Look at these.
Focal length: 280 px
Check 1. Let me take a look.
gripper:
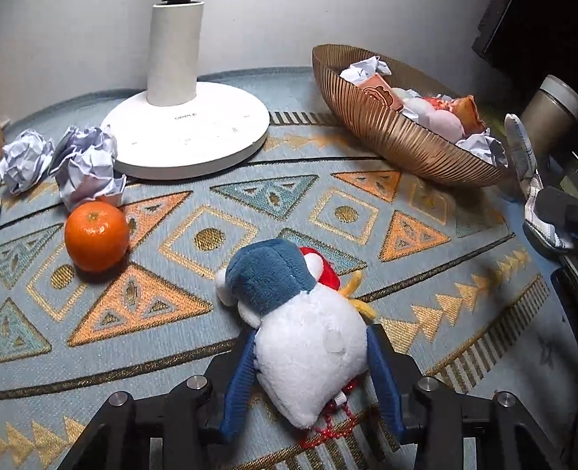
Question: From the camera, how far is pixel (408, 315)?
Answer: Its depth is about 0.157 m.

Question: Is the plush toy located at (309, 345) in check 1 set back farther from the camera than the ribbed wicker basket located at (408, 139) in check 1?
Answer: No

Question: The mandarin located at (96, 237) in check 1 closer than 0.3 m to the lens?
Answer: Yes

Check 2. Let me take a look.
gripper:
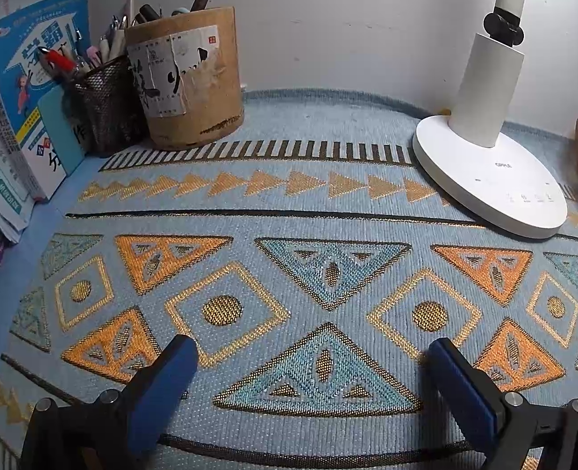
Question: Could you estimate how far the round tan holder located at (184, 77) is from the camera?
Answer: Estimated at 0.177 m.

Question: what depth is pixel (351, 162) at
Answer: It's about 0.198 m away.

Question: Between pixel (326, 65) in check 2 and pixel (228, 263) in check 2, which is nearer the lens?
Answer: Pretty sure it's pixel (228, 263) in check 2.

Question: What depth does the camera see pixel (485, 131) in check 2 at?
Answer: Somewhere near 0.183 m.

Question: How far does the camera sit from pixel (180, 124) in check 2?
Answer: 0.207 m.

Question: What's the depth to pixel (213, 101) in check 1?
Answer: The depth is 0.238 m.

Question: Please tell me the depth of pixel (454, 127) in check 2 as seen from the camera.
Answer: Its depth is about 0.203 m.

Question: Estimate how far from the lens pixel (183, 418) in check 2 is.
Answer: About 0.091 m.

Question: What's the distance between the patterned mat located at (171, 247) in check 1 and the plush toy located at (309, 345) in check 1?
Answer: They're about 0.103 m apart.

